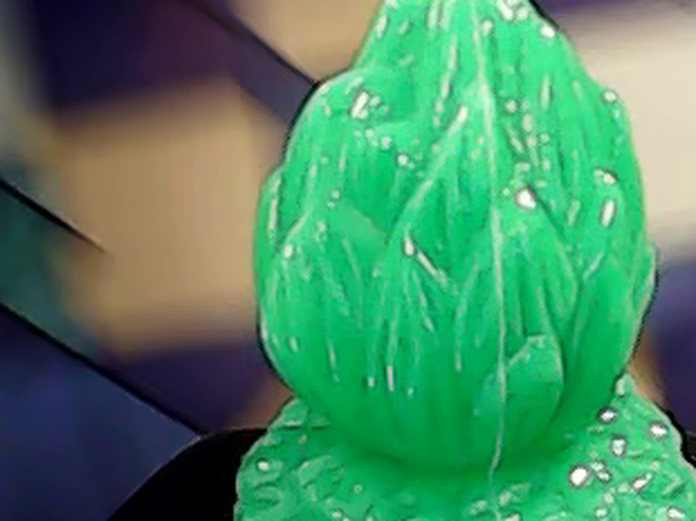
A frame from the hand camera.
The spot at pixel <3, 358> has a depth from the camera of thirty-five centimetres.
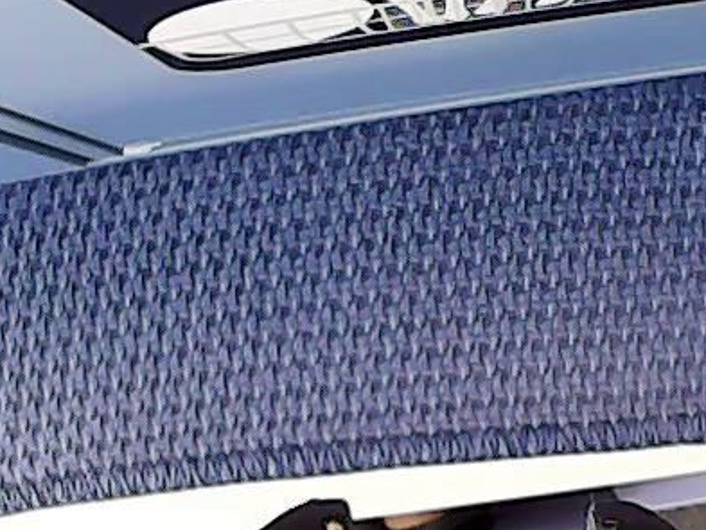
The spot at pixel <618, 441> has a depth from the camera of twenty-five centimetres.
